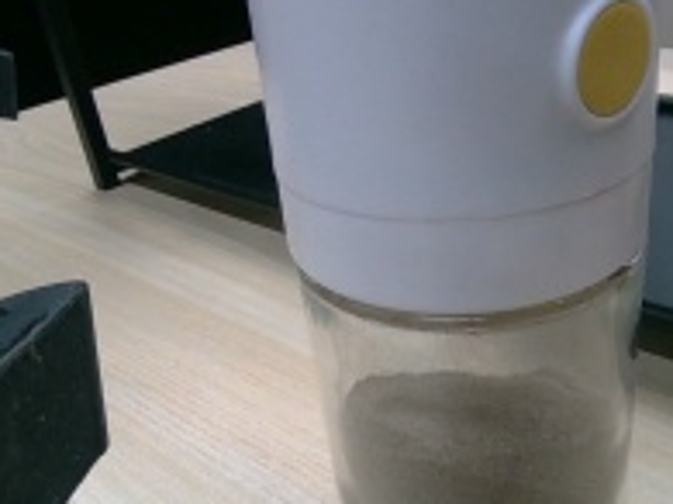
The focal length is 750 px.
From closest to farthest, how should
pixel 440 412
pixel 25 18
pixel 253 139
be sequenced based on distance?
pixel 440 412, pixel 253 139, pixel 25 18

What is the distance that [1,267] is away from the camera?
34.3 cm

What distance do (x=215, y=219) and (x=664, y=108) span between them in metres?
0.243

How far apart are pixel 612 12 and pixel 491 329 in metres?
0.048

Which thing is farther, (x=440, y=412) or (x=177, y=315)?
(x=177, y=315)

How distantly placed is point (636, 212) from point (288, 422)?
13.5 cm

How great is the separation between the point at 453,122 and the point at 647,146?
3.4cm

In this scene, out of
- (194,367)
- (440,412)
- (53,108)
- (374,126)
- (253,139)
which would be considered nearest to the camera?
(374,126)

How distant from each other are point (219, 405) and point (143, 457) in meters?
0.027

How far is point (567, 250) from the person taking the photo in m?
0.107

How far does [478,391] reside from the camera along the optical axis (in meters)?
0.120

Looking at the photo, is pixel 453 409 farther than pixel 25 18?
No

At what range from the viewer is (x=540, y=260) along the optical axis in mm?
107

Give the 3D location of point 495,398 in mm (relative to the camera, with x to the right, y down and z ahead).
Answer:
(26, 24, 120)

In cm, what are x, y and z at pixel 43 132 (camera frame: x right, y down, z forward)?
(-20.0, -8.2, 53.0)

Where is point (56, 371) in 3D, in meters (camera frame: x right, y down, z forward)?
(-0.030, 0.013, 0.083)

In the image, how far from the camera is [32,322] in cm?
8.1

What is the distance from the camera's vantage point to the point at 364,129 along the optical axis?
0.333 ft

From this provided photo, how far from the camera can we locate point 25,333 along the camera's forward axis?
0.080 meters

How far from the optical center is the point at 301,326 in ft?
0.869

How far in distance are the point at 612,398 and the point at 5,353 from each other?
100 mm

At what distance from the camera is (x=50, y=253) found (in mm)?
349

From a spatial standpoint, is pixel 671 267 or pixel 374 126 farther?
pixel 671 267
